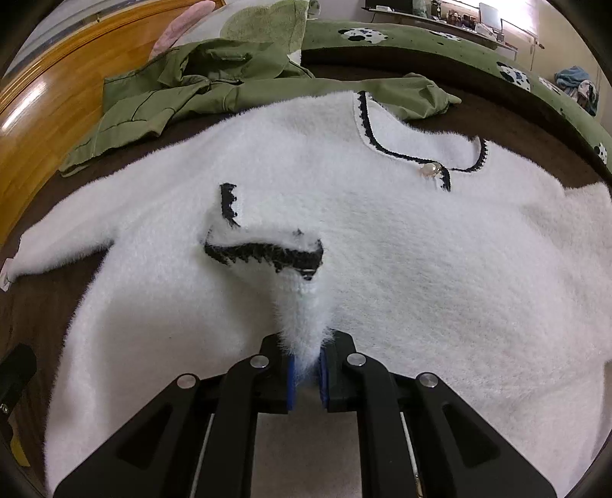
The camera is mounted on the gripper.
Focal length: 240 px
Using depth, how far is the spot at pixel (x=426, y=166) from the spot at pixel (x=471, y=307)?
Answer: Looks like 13.1 cm.
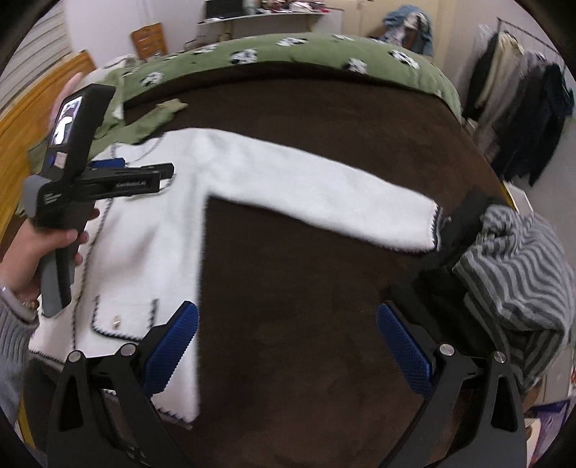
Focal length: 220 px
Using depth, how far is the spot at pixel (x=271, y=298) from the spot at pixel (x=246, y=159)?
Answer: Looks like 25.3 cm.
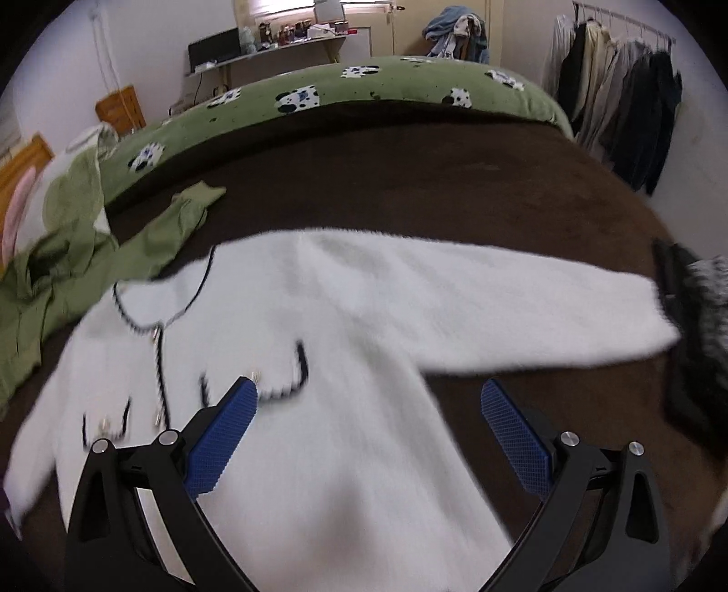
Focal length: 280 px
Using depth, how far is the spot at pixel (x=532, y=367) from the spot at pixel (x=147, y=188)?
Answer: Looks like 80.1 cm.
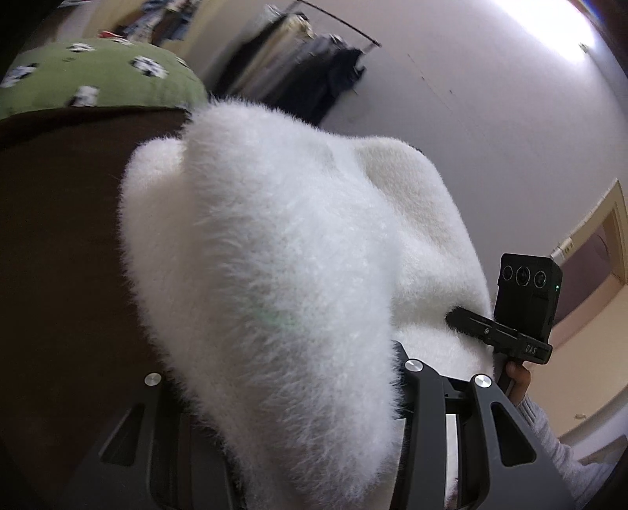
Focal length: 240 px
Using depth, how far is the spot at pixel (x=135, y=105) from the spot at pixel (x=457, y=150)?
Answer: Looks like 150.0 cm.
